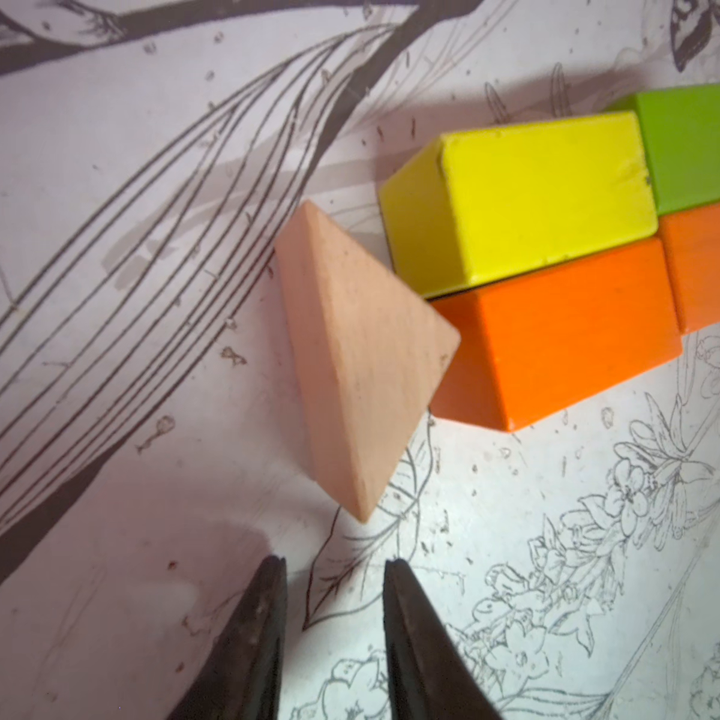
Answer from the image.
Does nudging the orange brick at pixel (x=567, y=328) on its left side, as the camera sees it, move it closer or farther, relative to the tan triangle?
farther
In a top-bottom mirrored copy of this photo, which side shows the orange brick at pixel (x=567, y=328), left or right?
right
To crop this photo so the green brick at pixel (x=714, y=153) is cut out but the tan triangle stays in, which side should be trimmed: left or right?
right
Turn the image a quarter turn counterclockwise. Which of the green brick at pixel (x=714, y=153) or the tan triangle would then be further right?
the tan triangle
